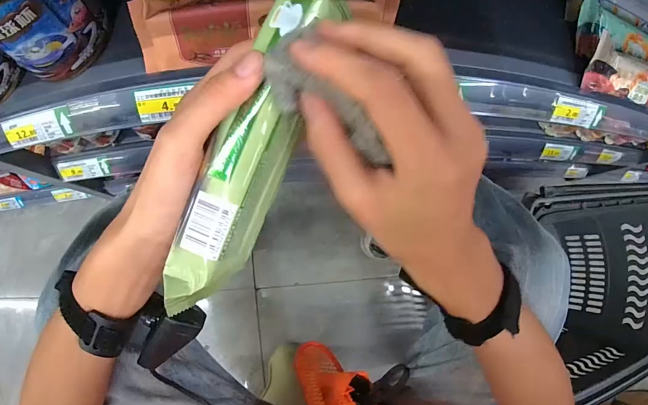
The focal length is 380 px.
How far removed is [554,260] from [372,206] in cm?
23.7

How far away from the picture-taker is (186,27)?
24.5 cm

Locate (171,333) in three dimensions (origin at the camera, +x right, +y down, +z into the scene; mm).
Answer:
(-107, 91, 235)

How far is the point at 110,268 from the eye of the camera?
190mm

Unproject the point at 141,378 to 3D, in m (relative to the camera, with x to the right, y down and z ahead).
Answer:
(-0.161, 0.154, 0.276)

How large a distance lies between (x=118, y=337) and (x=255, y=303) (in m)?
0.57

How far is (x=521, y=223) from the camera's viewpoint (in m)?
0.35

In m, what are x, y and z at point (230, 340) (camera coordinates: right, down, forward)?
(-0.200, 0.293, 0.744)

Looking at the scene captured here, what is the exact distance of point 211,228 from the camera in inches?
7.39

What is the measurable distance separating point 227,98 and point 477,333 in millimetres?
221

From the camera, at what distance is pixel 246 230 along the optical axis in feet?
0.68

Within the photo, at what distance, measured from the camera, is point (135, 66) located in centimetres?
29.1

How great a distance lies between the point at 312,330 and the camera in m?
0.78

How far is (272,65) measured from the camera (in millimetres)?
159

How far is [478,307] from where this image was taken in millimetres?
228
